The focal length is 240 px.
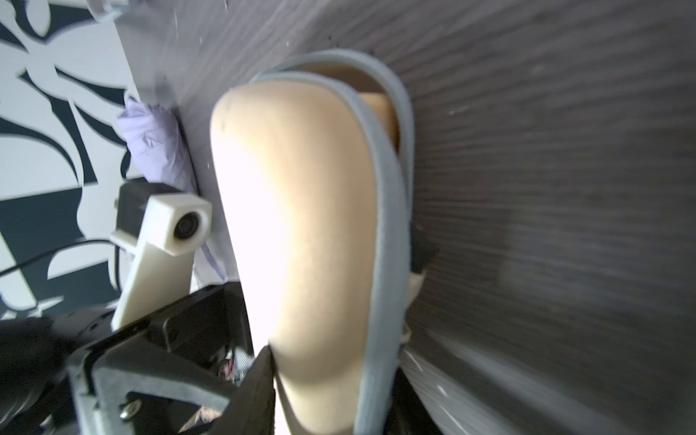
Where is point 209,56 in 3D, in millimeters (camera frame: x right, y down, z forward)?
(-88, -107, 171)

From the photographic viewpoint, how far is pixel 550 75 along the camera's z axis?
47 millimetres

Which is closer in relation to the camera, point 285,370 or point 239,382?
point 285,370

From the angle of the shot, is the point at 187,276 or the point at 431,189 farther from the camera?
the point at 187,276

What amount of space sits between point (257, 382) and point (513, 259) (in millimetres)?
79

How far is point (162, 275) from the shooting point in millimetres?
163

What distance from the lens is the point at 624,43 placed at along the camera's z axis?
0.131ft

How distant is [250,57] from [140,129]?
234mm

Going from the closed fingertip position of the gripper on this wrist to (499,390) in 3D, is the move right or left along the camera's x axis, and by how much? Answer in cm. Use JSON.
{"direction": "right", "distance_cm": 5.1}

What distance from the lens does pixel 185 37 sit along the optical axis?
0.20 meters

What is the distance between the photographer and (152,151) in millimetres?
286

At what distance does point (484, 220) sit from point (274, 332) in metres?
0.07

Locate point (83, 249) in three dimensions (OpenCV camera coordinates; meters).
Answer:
(-0.562, 0.061, 0.545)

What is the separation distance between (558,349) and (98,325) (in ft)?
0.77

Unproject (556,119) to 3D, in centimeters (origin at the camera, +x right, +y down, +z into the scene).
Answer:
(4.4, -1.9, 4.8)

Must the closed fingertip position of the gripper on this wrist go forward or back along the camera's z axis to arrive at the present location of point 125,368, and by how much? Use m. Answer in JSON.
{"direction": "forward", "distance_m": 0.022}

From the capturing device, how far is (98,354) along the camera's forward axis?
0.13 metres

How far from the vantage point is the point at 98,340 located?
136mm

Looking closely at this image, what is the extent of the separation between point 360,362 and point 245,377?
0.04 metres

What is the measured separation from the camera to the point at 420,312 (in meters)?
0.09

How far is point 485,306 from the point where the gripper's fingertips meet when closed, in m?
0.06

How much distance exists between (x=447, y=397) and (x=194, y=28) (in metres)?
0.26

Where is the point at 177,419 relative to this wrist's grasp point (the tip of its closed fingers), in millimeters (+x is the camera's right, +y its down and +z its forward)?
(-89, 54, 41)

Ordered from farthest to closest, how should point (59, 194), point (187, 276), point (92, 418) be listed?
point (59, 194), point (187, 276), point (92, 418)

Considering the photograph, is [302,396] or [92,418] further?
[92,418]

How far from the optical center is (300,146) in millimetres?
54

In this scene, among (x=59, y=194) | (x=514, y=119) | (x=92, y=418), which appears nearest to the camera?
(x=514, y=119)
